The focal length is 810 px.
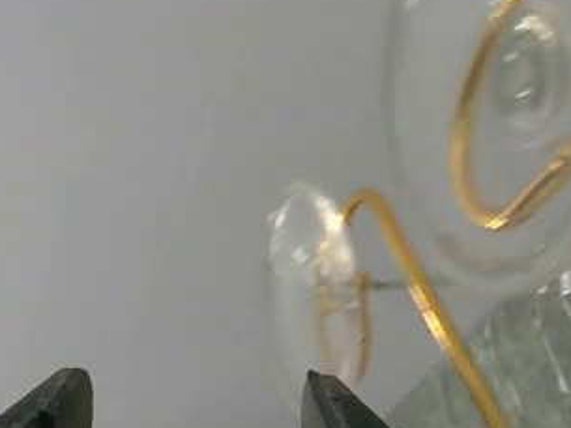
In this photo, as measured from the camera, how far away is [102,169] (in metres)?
0.443

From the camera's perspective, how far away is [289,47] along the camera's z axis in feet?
1.319

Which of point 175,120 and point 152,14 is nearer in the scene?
point 152,14

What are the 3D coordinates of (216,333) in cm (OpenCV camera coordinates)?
(-5.6, 9.6, 64.2)

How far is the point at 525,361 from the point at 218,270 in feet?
0.894

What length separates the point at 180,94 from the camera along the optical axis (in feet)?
1.345

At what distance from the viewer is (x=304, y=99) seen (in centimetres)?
43.6

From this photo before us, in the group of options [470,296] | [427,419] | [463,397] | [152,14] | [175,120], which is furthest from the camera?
[427,419]

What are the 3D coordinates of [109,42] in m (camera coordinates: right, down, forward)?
(-0.081, -0.078, 0.372)

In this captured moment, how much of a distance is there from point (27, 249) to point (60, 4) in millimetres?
188

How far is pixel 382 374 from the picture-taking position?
789 mm

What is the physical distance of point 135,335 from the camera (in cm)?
61.4

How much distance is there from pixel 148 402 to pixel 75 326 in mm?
178

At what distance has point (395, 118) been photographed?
1.531 feet

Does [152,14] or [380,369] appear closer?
[152,14]

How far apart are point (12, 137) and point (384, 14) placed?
194 mm

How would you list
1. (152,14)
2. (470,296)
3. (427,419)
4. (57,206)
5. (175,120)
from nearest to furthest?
(152,14), (175,120), (57,206), (470,296), (427,419)

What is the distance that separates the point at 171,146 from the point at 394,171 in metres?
0.145

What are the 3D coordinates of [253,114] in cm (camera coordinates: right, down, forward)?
(-1.8, -5.2, 43.6)

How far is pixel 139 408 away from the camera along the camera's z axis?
2.420 ft

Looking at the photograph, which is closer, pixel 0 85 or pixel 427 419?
pixel 0 85

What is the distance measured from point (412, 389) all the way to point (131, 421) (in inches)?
11.18

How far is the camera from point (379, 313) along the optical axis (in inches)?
26.68
